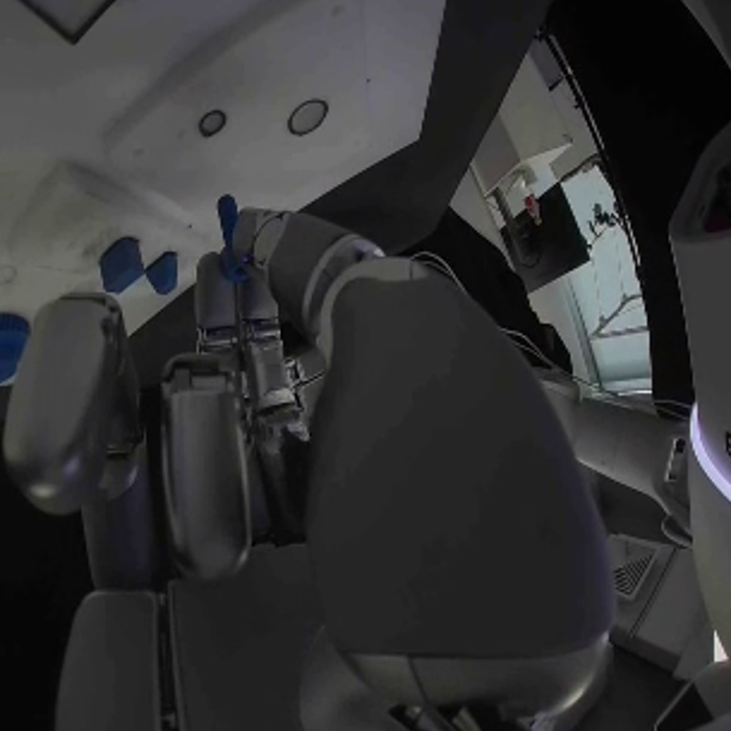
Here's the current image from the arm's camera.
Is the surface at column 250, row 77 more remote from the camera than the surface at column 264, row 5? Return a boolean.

True

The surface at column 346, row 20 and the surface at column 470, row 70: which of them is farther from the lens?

The surface at column 470, row 70

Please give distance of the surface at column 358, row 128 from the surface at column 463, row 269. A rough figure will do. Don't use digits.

One hundred thirty-four centimetres

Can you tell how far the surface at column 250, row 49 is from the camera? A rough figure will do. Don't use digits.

Nine centimetres

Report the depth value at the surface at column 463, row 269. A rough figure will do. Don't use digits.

One hundred forty-two centimetres

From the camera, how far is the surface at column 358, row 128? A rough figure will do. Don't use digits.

Eighteen centimetres

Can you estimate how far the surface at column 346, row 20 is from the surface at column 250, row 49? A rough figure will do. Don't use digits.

Four centimetres

